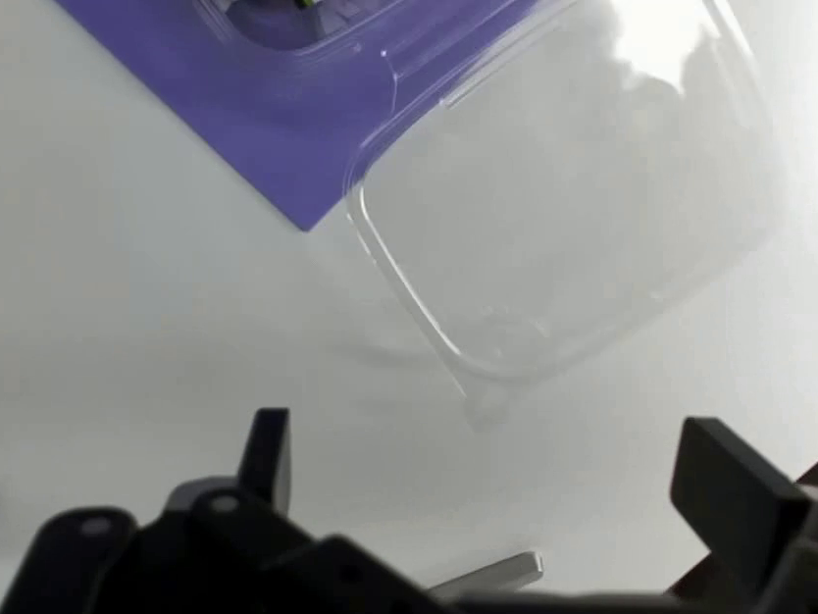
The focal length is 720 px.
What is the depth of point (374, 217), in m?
0.35
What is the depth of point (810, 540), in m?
0.10
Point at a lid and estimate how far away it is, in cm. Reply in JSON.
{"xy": [565, 189], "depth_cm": 36.9}
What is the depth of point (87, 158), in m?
0.32
